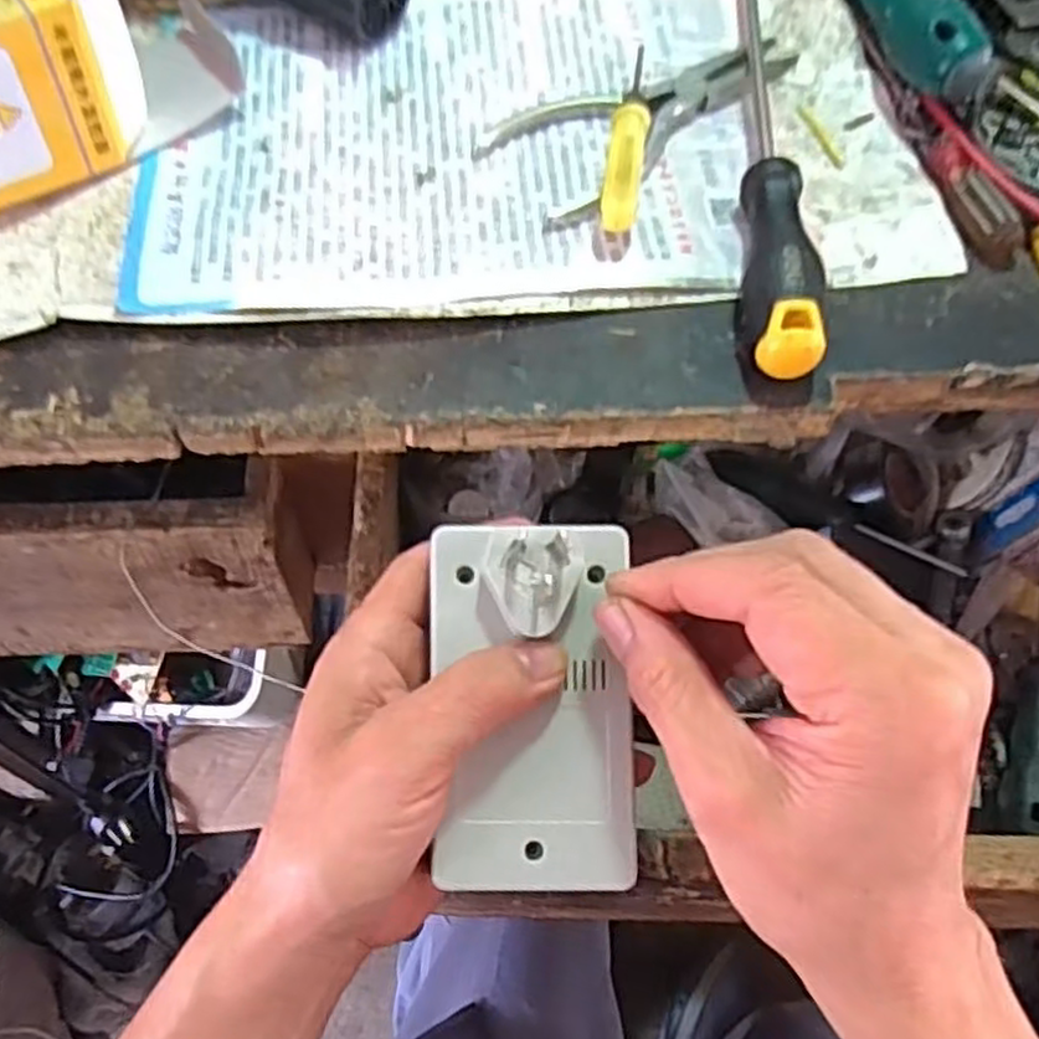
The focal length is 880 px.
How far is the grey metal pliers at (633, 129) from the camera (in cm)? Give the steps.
Edge pixels: (472, 156), (796, 54)
Actual span parallel to the image plane: about 14.9 cm
Apparent span = sqrt((796 - 472)^2 + (156 - 54)^2) = 340 px
Distance from the camera = focal length * actual span / apparent span = 880 * 14.9 / 340 = 38.6 cm
